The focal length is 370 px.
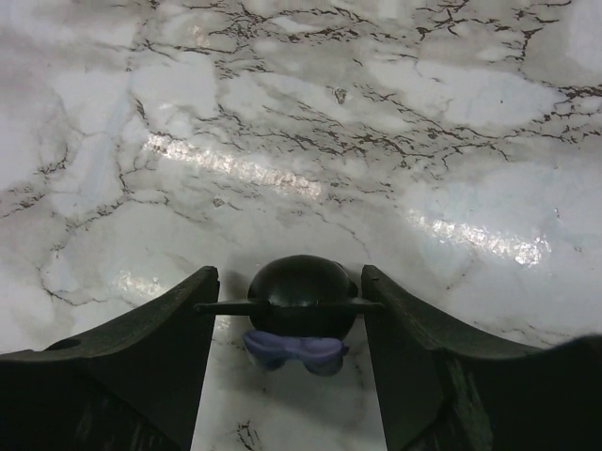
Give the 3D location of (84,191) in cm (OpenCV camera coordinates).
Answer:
(-10.3, -1.7, 17.1)

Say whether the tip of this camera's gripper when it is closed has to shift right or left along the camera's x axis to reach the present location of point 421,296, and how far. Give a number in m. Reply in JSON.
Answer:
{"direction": "right", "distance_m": 0.054}

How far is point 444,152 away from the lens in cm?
15.1

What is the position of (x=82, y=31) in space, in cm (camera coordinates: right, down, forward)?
(-10.6, -9.4, 17.4)

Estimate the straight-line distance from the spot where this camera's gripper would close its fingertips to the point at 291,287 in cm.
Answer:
3.7

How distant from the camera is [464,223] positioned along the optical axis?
0.488 feet

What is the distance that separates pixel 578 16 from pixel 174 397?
0.656 ft

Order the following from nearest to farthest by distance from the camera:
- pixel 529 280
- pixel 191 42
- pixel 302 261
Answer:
pixel 302 261
pixel 529 280
pixel 191 42

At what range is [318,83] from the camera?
0.520 feet

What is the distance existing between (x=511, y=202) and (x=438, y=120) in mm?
44

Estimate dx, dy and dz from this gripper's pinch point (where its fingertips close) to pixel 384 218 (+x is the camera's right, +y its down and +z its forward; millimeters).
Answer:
(39, -23, 4)

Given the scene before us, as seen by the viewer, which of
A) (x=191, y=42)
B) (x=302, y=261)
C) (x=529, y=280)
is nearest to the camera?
(x=302, y=261)

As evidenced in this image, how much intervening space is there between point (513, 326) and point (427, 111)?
3.67 inches

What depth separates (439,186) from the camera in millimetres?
151

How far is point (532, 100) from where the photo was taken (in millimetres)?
147

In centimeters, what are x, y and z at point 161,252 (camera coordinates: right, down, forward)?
(-6.4, 1.1, 16.5)

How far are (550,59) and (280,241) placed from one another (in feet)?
0.433

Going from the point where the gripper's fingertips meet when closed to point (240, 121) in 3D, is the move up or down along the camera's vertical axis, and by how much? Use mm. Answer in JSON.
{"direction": "up", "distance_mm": 66}

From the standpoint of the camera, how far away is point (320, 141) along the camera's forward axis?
158 millimetres

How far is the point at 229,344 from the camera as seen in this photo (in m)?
0.160

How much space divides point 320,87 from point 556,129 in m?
0.097

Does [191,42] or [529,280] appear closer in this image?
[529,280]

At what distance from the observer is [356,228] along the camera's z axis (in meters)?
0.154

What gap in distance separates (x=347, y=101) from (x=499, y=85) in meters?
0.062

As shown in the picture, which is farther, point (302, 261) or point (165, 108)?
point (165, 108)

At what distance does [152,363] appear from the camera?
85 millimetres
